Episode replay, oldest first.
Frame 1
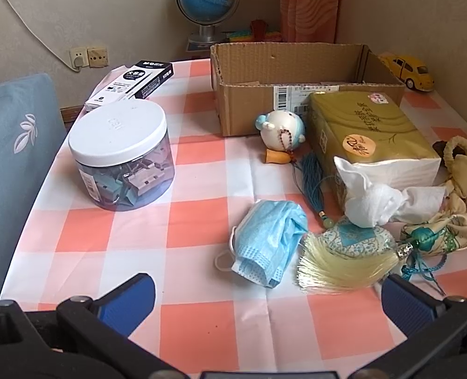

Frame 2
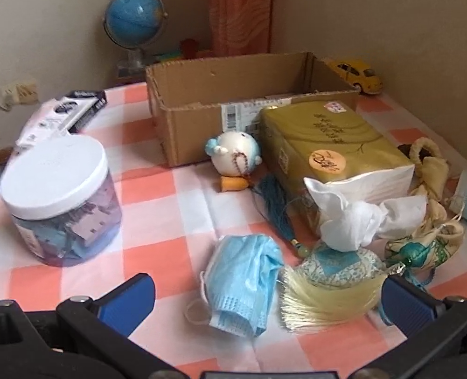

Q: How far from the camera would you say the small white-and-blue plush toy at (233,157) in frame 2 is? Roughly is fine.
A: roughly 32 centimetres
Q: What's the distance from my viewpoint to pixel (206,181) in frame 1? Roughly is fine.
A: roughly 36 centimetres
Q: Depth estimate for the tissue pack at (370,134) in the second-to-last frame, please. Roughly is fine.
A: roughly 30 centimetres
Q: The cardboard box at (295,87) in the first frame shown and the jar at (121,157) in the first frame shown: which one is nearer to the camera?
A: the jar
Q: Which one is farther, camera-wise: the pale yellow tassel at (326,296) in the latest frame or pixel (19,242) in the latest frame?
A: pixel (19,242) in the latest frame
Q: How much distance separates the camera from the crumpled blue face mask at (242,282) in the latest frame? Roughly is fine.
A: roughly 21 centimetres
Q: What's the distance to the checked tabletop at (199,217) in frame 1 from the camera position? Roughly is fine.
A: roughly 32 centimetres
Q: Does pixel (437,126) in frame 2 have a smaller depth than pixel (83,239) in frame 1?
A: no
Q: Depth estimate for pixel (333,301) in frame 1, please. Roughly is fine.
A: roughly 24 centimetres
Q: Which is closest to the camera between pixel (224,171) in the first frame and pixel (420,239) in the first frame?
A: pixel (420,239) in the first frame
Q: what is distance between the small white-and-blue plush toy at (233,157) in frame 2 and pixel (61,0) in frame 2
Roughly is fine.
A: roughly 117 centimetres
